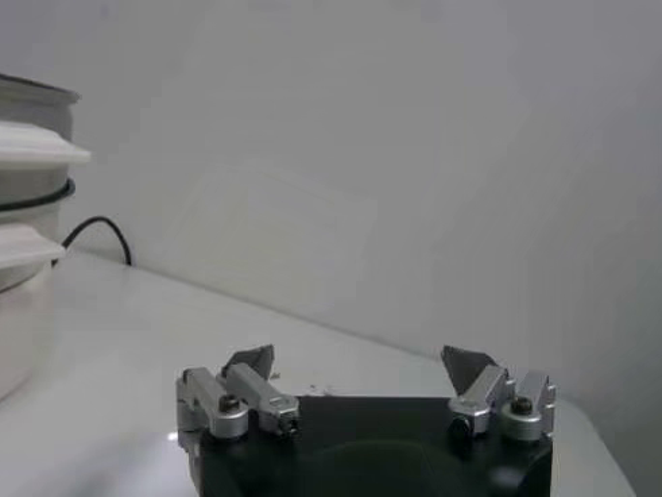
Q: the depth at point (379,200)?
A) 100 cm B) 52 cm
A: B
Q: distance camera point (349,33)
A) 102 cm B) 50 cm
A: B
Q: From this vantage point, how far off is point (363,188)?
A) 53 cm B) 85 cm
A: A
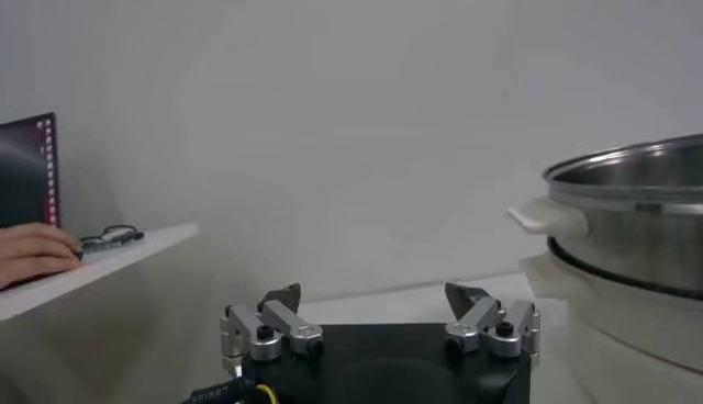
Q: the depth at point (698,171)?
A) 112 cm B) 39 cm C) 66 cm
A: B
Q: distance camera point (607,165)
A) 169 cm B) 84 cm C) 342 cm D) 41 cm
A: D
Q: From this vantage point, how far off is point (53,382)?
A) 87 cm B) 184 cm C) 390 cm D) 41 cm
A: A
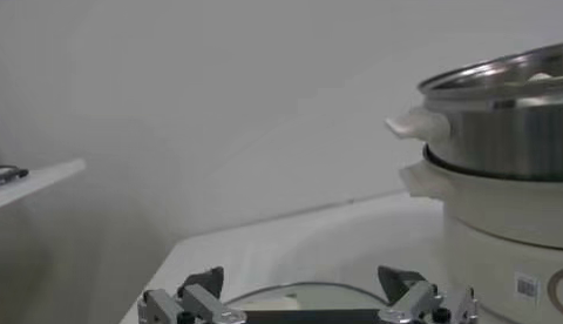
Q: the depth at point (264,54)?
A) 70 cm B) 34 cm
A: A
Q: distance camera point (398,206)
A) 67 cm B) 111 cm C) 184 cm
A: A
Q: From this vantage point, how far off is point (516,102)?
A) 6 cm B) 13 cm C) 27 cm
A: C
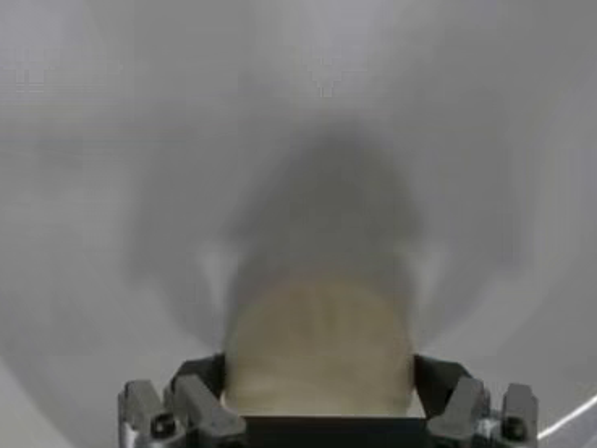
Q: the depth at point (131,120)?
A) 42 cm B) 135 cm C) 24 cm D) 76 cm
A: C
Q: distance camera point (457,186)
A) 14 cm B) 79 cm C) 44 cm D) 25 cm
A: D
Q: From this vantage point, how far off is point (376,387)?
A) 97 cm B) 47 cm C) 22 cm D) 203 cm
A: C
